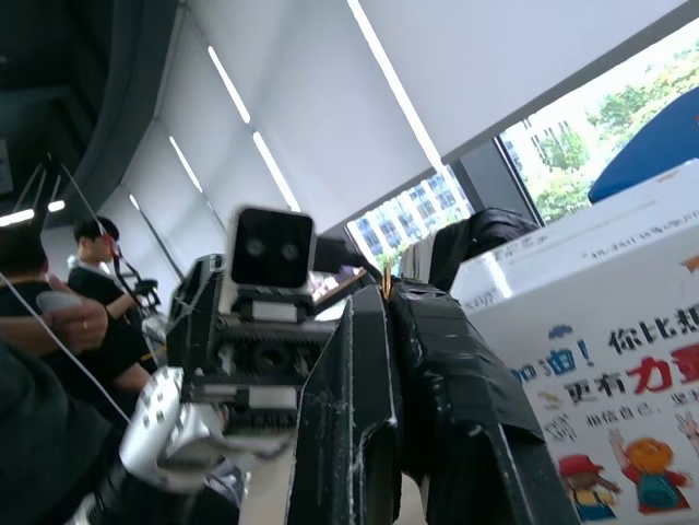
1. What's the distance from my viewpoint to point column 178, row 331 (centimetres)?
17.6 cm
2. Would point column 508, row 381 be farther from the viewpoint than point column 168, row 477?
No
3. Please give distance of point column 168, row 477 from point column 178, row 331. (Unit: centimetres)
14.0 cm
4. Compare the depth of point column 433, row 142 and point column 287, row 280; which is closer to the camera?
Point column 287, row 280
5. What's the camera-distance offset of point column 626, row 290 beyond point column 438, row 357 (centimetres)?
12.3 cm
